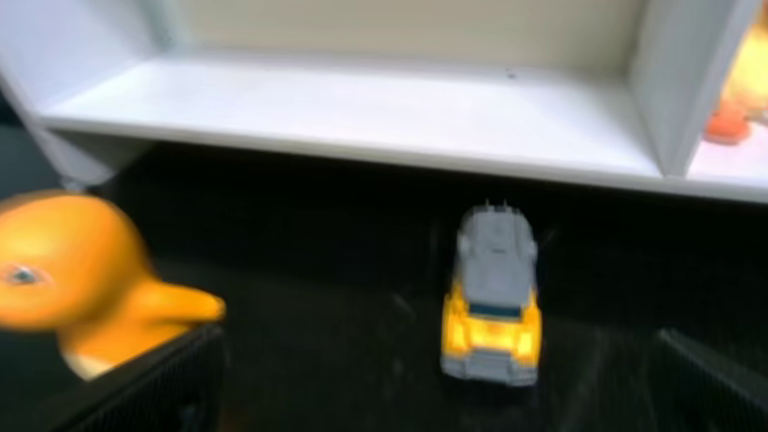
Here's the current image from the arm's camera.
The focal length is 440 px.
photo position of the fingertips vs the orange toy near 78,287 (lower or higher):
Lower.
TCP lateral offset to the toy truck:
Right by 1.6 inches.
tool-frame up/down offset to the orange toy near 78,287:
Down by 1.6 inches.
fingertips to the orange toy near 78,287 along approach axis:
3.3 inches.
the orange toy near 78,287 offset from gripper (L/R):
Left by 6.3 inches.
